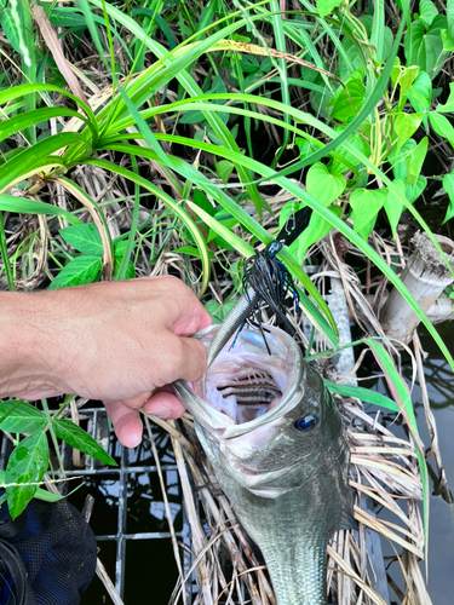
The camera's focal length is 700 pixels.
**Which is nearer to us in this shot, the black fishing jig at (273, 278) or the sunlit leaf at (26, 471)?**
The black fishing jig sits closer.

**Could you work out the distance between the long leaf at (234, 206) and the sunlit leaf at (26, 471)?**
About 268 millimeters.

**I want to know how far the long leaf at (234, 206) is from the camera.**
Estimated at 539 millimeters.

**I'm checking: the spot at pixel (194, 310) further than 790 millimeters from the camera? (yes/no)**
no

